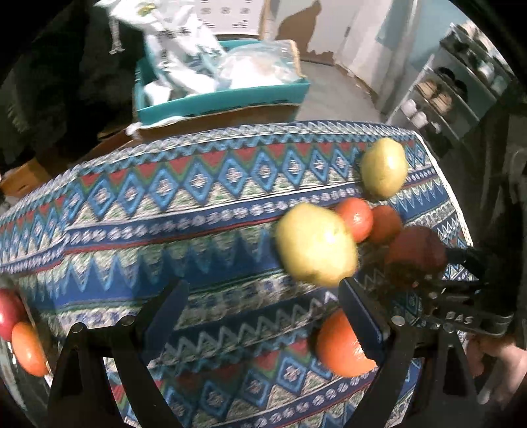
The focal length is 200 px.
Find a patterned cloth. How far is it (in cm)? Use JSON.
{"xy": [193, 207], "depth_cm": 18.7}
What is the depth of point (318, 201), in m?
0.224
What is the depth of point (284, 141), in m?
0.222
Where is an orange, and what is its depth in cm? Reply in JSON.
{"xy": [339, 351], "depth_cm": 12.2}
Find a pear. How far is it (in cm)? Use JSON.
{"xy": [317, 249], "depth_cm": 14.4}
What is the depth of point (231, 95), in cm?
30.2
